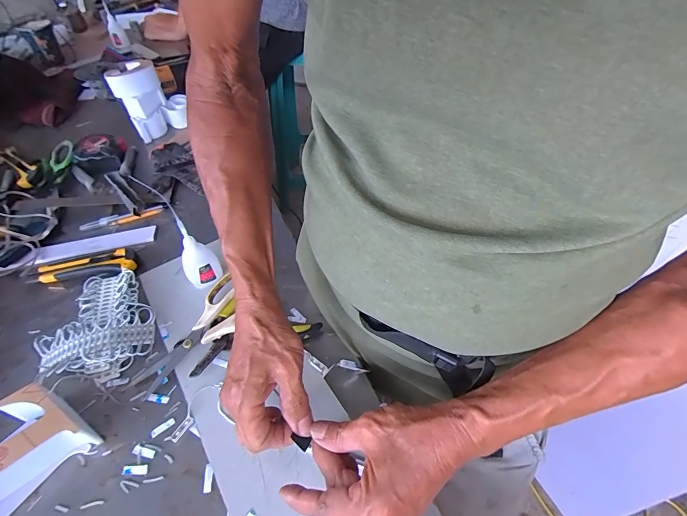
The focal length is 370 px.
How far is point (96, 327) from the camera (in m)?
0.449
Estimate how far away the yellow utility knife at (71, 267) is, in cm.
53.7
